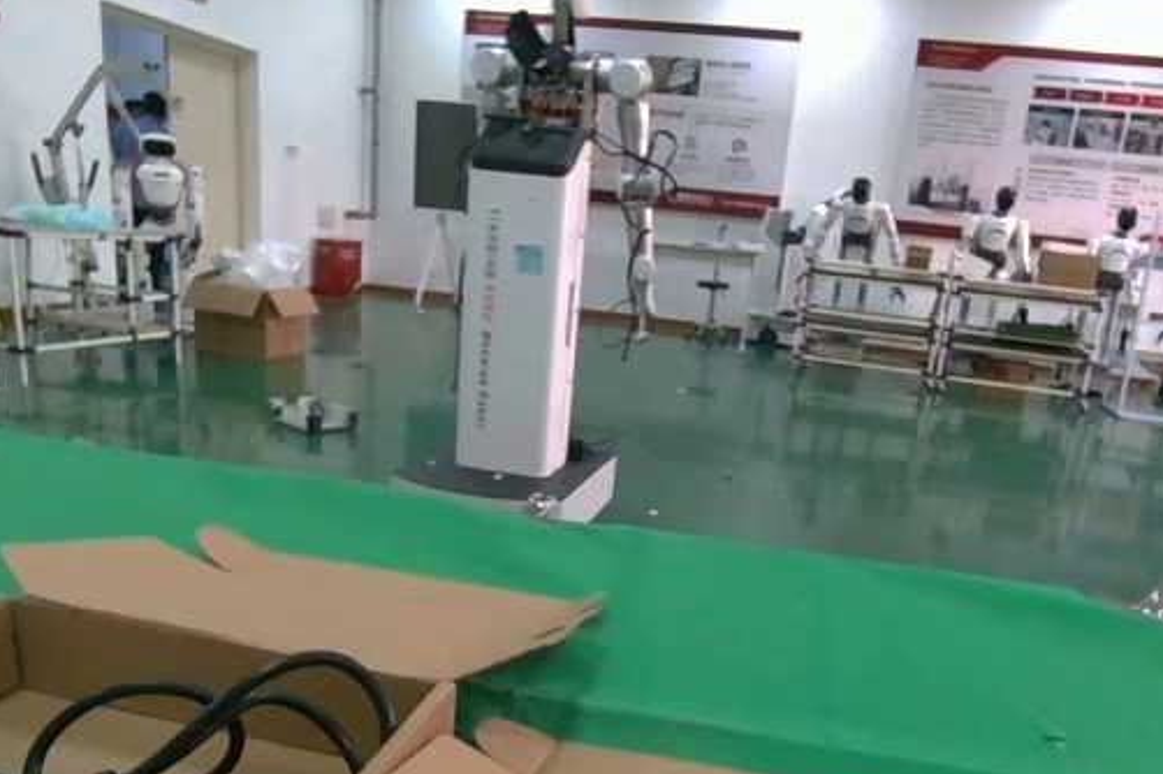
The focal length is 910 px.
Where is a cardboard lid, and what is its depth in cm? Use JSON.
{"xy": [418, 626], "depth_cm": 55.2}
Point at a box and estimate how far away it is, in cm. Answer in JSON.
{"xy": [249, 323], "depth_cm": 509.9}
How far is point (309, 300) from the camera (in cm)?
544.8
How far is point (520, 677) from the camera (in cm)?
52.4
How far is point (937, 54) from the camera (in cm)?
619.0
